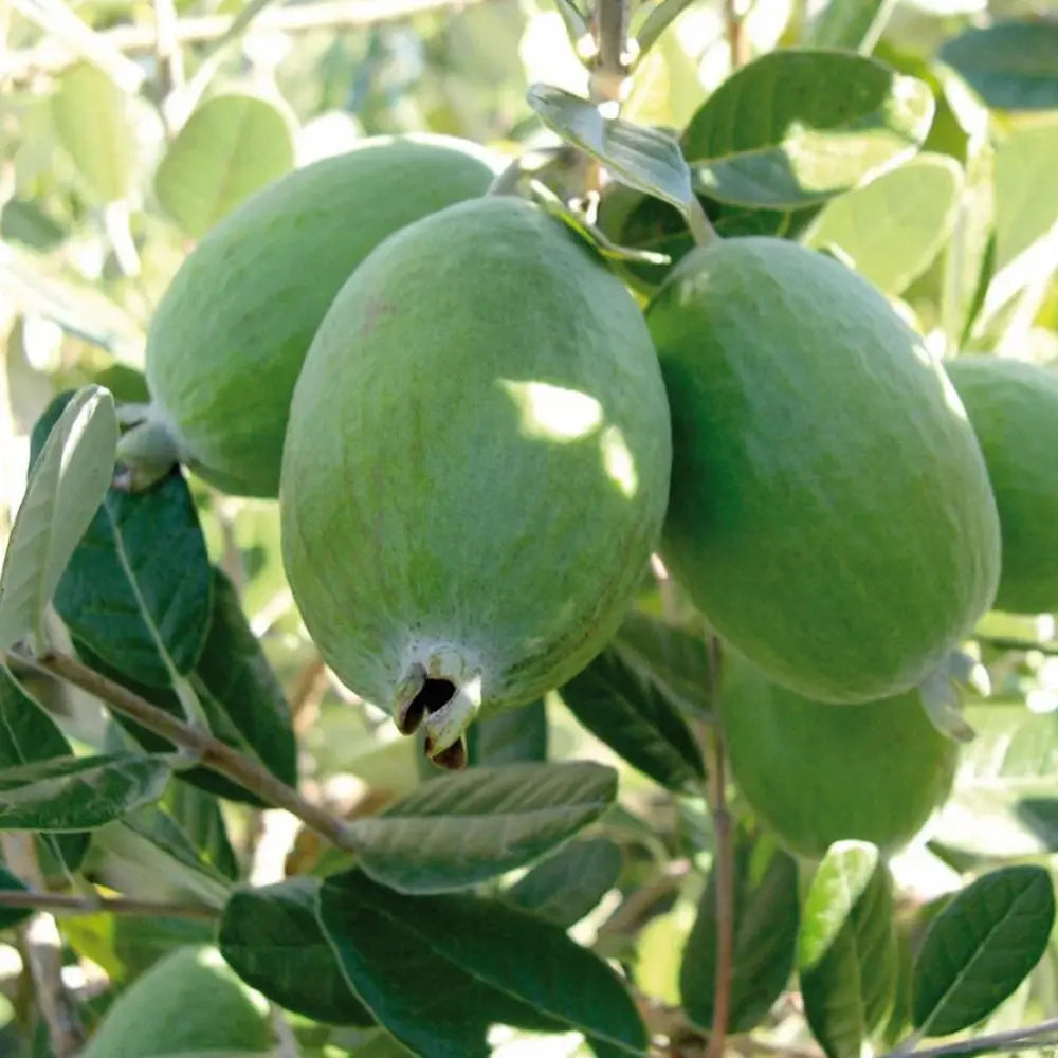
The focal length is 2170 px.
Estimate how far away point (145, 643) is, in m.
0.322
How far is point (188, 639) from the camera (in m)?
0.322
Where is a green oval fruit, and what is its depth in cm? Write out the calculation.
Pixel: (471, 468)
Edges: (429, 751), (517, 201)
Apparent size = sqrt((517 - 429)^2 + (751 - 201)^2) = 557 px
True size: about 6.8 cm
Distance = focal length * true size / apparent size = 2170 * 6.8 / 557 = 26.5 cm
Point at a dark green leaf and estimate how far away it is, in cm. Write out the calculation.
Pixel: (139, 578)
Edges: (67, 394), (164, 686)
Apparent size = sqrt((164 - 67)^2 + (686 - 394)^2) = 308 px
True size: about 4.6 cm
Distance = focal length * true size / apparent size = 2170 * 4.6 / 308 = 32.4 cm
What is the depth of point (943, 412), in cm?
28.7
